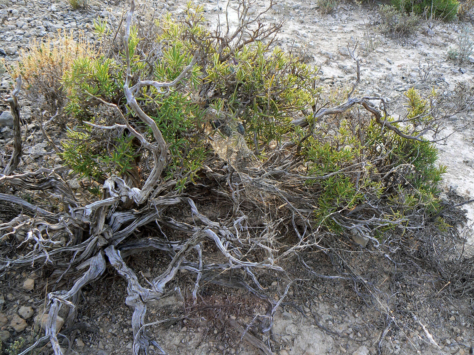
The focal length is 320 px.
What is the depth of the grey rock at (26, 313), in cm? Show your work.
Edge pixels: (18, 312), (33, 312)
True size ~ 10.0 cm
Apparent size = 33 - 18 = 15 px
Depth = focal length * true size / apparent size = 320 * 10.0 / 15 = 213.3 cm
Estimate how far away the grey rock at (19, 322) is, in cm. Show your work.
Edge pixels: (11, 319), (25, 328)
True size ~ 10.7 cm
Apparent size = sqrt((25 - 11)**2 + (328 - 319)**2) = 17 px
Depth = focal length * true size / apparent size = 320 * 10.7 / 17 = 201.4 cm
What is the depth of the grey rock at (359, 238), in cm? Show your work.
Edge pixels: (363, 227), (363, 246)
True size ~ 15.8 cm
Apparent size = 246 - 227 = 19 px
Depth = focal length * true size / apparent size = 320 * 15.8 / 19 = 266.1 cm
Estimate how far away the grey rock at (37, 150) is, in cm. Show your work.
Edge pixels: (29, 151), (46, 151)
True size ~ 15.4 cm
Apparent size = 46 - 29 = 17 px
Depth = focal length * true size / apparent size = 320 * 15.4 / 17 = 289.9 cm
